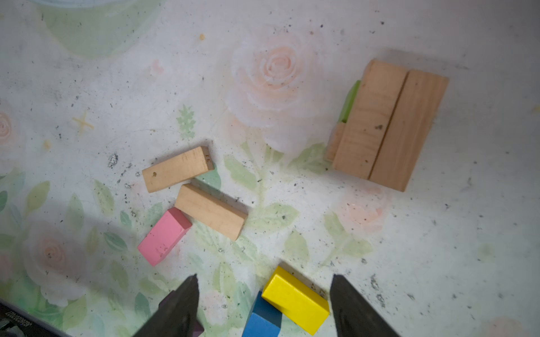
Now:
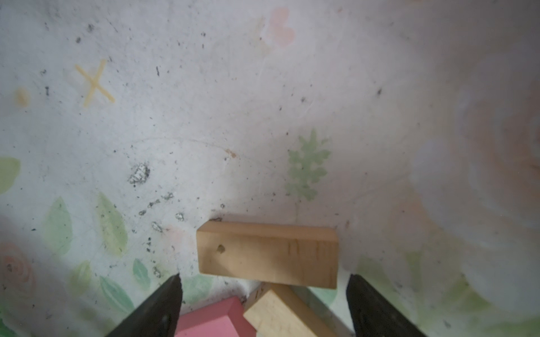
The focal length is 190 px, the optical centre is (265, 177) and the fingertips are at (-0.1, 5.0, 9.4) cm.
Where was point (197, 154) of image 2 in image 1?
[138, 137]
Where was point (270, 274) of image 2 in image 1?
[179, 176]
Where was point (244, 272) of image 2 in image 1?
[168, 181]
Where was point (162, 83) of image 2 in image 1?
[114, 110]
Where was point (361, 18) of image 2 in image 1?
[186, 53]
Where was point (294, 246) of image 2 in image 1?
[184, 157]
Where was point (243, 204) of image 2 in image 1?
[165, 153]
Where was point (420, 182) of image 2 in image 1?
[232, 109]
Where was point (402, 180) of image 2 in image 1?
[226, 111]
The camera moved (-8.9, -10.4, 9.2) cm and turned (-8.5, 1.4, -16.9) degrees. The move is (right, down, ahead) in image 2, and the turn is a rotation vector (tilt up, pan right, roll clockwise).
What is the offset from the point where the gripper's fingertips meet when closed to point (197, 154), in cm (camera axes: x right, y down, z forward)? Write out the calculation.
Same point in image 1: (138, 137)
Lens distortion: small
With the camera's turn undone = (138, 137) rotated by (8.5, -1.4, 16.9) degrees = (146, 66)
Shift in y = 66 - 154 = -88 px
Pixels from centre = 66 - 177 = -111 px
Depth = (focal length · move down - pixels from centre · move ahead) / shift = (190 · (-10.4) - (-111) · 9.2) / (-88) = (-1976 - (-1021.2)) / (-88) = -954.8 / (-88) = 10.8 cm
Right of the camera = (x - centre x) · depth / focal length = (197 - 265) · 10.8 / 190 = -3.9 cm
Down from the camera = (y - centre y) · depth / focal length = (154 - 177) · 10.8 / 190 = -1.3 cm
From the fingertips = (right, down, depth) - fingertips = (-3.9, -1.3, 10.8) - (-0.1, 5.0, 9.4) = (-3.8, -6.3, 1.4) cm
Between the fingers? no
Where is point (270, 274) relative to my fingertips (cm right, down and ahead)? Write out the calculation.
Same point in image 1: (179, 176)
Lens distortion: small
With the camera's turn undone = (179, 176) rotated by (8.5, -1.4, 16.9) degrees = (180, 121)
Shift in y = 121 - 274 = -153 px
Pixels from centre = 121 - 177 = -56 px
Depth = (focal length · move down - pixels from centre · move ahead) / shift = (190 · (-10.4) - (-56) · 9.2) / (-153) = (-1976 - (-515.2)) / (-153) = -1460.8 / (-153) = 9.5 cm
Right of the camera ≈ 0.3 cm
Down from the camera ≈ 4.6 cm
From the fingertips = (right, down, depth) - fingertips = (0.3, 4.6, 9.5) - (-0.1, 5.0, 9.4) = (0.4, -0.4, 0.1) cm
Between the fingers? yes
